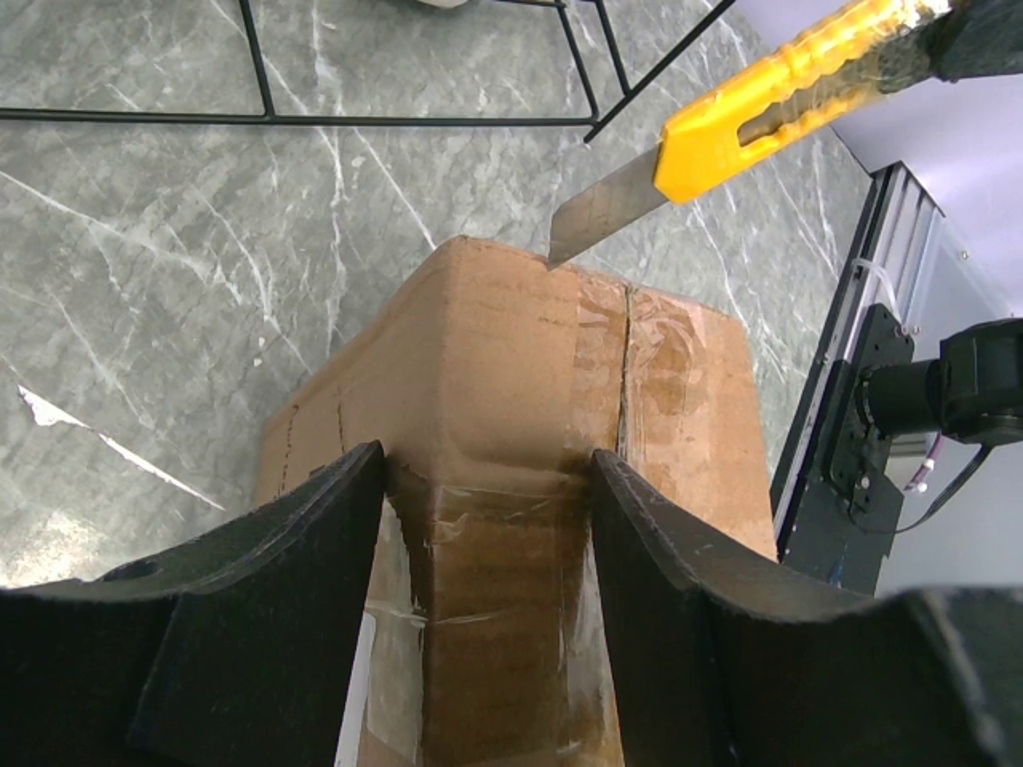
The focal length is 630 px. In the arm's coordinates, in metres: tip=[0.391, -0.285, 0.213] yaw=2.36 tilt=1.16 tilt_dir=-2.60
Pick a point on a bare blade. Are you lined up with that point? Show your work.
Bare blade: at (624, 195)
Spot straight below the gripper: (484, 461)
Gap right in the image: about 0.012 m
Gap up in the image: about 0.054 m
Image right, in the arm's axes = (cos(yaw), sin(yaw)) = (cos(2.36), sin(2.36)) = (-0.710, 0.704)
Image up, in the arm's axes = (-sin(yaw), cos(yaw)) = (-0.704, -0.710)
Move = gap right * image right + gap up * image up = 0.012 * (-0.710, 0.704) + 0.054 * (-0.704, -0.710) = (-0.047, -0.030) m
Target = tip + move = (0.391, -0.285) + (-0.047, -0.030) = (0.344, -0.315) m
Length of the move = sqrt((-0.047)^2 + (-0.030)^2) = 0.056 m
Lined up (within 0.02 m)? 0.056 >= 0.02, so no
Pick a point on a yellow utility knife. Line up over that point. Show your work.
Yellow utility knife: at (860, 55)
Spot straight below the gripper: (484, 461)
Gap right in the image: about 0.034 m
Gap up in the image: about 0.069 m
Image right, in the arm's axes = (cos(yaw), sin(yaw)) = (cos(2.36), sin(2.36)) = (-0.710, 0.704)
Image up, in the arm's axes = (-sin(yaw), cos(yaw)) = (-0.704, -0.710)
Move = gap right * image right + gap up * image up = 0.034 * (-0.710, 0.704) + 0.069 * (-0.704, -0.710) = (-0.073, -0.025) m
Target = tip + move = (0.391, -0.285) + (-0.073, -0.025) = (0.318, -0.310) m
Length of the move = sqrt((-0.073)^2 + (-0.025)^2) = 0.077 m
Lined up before the move (within 0.02 m)? 0.077 >= 0.02, so no
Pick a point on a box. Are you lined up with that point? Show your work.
Box: at (502, 366)
Spot straight below the gripper: (484, 461)
Gap right in the image: about -0.005 m, ignoring height (the point only appears right of the landing spot because of the viewpoint)
Gap up in the image: about 0.019 m
Image right, in the arm's axes = (cos(yaw), sin(yaw)) = (cos(2.36), sin(2.36)) = (-0.710, 0.704)
Image up, in the arm's axes = (-sin(yaw), cos(yaw)) = (-0.704, -0.710)
Move = gap right * image right + gap up * image up = -0.005 * (-0.710, 0.704) + 0.019 * (-0.704, -0.710) = (-0.010, -0.017) m
Target = tip + move = (0.391, -0.285) + (-0.010, -0.017) = (0.381, -0.302) m
Length of the move = sqrt((-0.010)^2 + (-0.017)^2) = 0.01972 m
Lined up (within 0.02 m)? 0.01972 < 0.02, so yes
